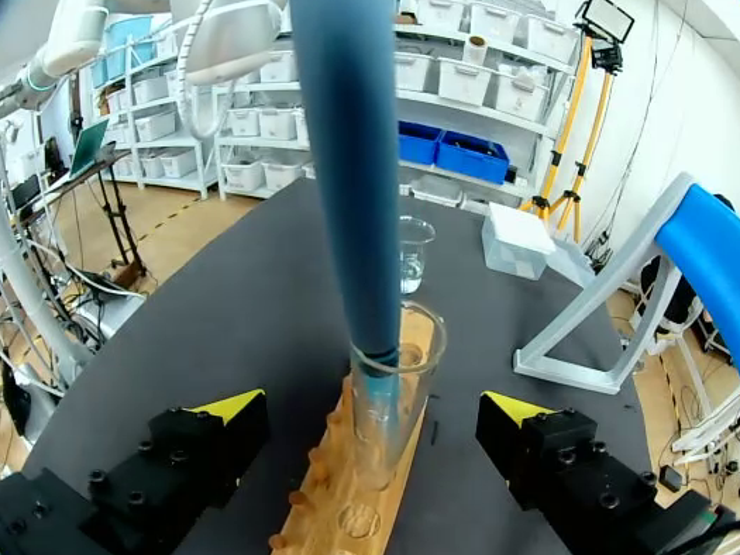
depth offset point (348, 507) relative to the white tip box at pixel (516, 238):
-0.242 metres
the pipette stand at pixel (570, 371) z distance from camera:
0.282 metres
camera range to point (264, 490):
0.182 metres
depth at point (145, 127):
2.033 metres
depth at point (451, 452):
0.223 metres
